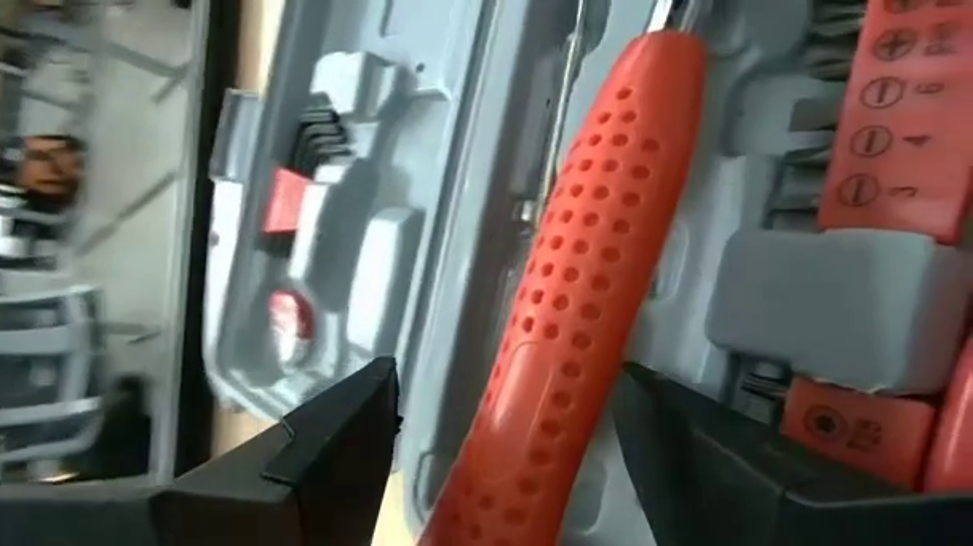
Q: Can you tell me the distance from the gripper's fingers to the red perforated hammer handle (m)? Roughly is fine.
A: 0.03 metres
